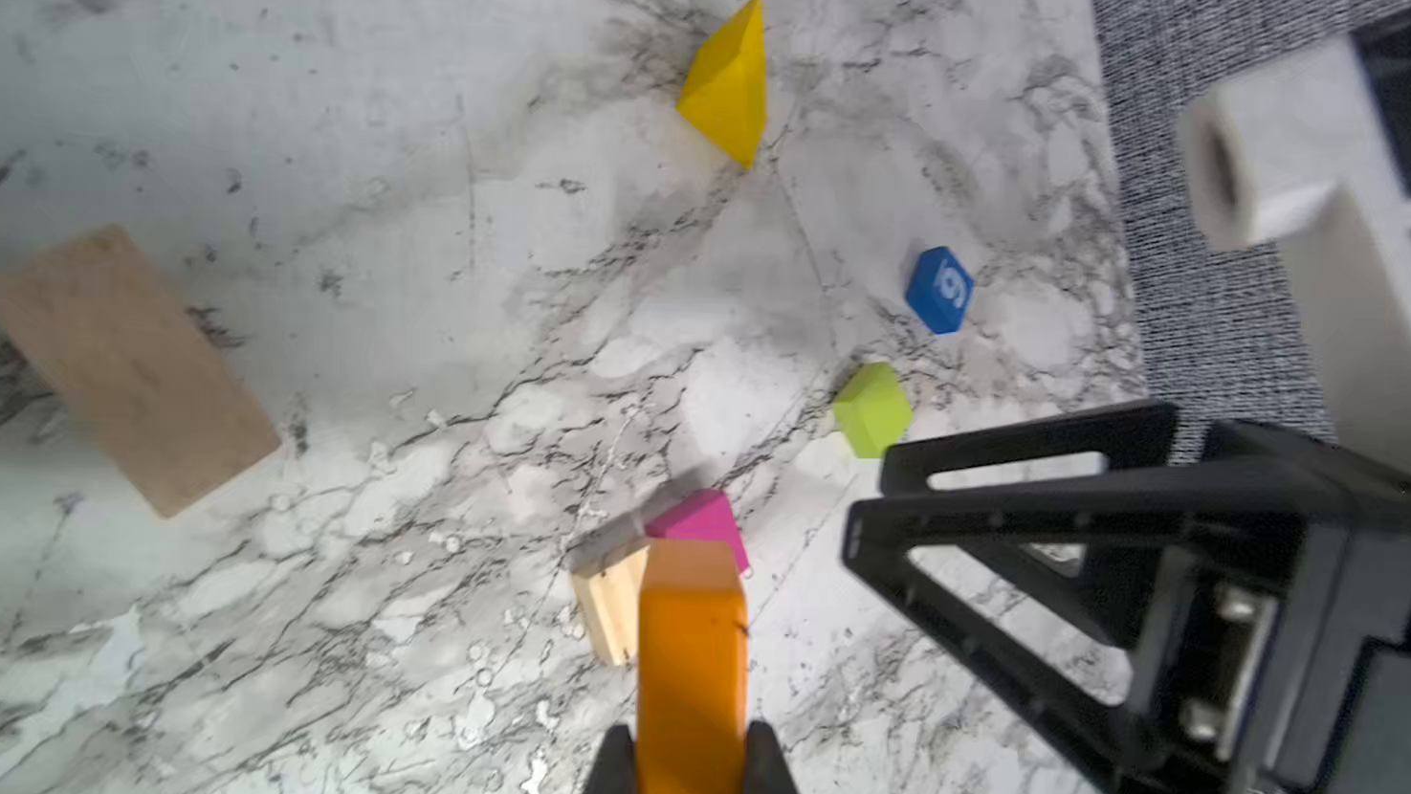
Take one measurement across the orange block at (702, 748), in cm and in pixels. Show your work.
True size ≈ 1.4 cm
Opposite edges: (637, 747), (744, 749)
Size in the image = √((744 − 637)² + (749 − 747)²) = 107 px
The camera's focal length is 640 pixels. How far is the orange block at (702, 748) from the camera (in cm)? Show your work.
Depth = focal length × true size ÷ size in the image = 640 × 1.4 ÷ 107 = 8.4 cm
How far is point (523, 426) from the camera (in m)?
0.212
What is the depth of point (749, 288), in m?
0.270
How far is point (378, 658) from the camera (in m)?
0.184
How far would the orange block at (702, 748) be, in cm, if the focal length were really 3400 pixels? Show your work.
Depth = focal length × true size ÷ size in the image = 3400 × 1.4 ÷ 107 = 44.5 cm
